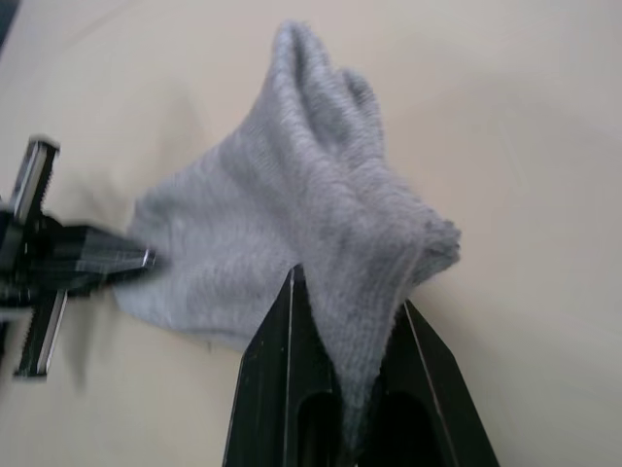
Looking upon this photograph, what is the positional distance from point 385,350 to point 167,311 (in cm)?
13.8

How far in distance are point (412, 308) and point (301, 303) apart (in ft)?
0.065

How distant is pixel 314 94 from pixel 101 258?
0.507 feet

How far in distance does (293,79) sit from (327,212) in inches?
1.65

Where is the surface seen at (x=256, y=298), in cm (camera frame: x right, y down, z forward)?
(-1.7, 2.1, 12.1)

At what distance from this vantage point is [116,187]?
0.877ft

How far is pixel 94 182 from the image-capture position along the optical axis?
0.951 feet

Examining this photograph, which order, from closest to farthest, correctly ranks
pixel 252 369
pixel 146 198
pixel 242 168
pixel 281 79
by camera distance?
pixel 252 369
pixel 281 79
pixel 242 168
pixel 146 198

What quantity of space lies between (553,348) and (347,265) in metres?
0.071

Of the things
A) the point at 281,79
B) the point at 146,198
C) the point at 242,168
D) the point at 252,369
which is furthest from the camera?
the point at 146,198

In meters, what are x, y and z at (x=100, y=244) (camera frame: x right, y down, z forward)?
(-0.109, 0.007, 0.195)

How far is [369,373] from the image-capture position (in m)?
0.060

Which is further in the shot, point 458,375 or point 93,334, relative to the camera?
point 93,334

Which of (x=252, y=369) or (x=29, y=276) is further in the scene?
(x=29, y=276)

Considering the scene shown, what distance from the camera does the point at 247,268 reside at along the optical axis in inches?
4.89

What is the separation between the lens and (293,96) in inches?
3.51

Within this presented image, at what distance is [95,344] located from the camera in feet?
0.763

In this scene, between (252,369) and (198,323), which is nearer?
(252,369)

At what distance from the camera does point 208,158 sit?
168 mm

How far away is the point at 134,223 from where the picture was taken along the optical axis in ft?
0.677

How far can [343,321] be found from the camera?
0.063 metres

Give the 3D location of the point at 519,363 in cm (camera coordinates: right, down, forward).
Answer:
(5.6, 3.5, 10.1)

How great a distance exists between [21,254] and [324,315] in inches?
7.92
